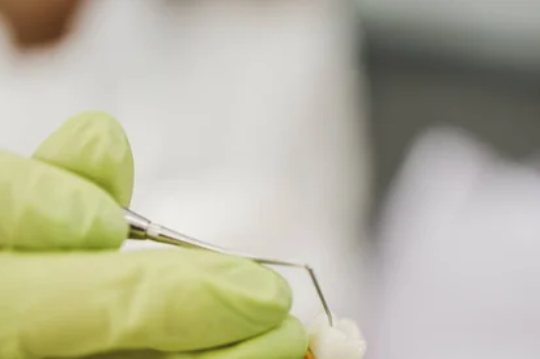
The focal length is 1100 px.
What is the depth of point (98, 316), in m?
0.20
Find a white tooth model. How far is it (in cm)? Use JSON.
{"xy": [324, 355], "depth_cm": 22.0}
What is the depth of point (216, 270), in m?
0.21
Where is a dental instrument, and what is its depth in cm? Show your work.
Location: (181, 239)
Edges: (123, 213), (322, 291)
Apparent span = sqrt((322 - 123)^2 + (291 - 213)^2) = 214 px
Physical span: about 4.1 cm
Distance from the camera = focal length * physical span / apparent span = 1100 * 4.1 / 214 = 21.1 cm
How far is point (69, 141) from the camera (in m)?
0.21
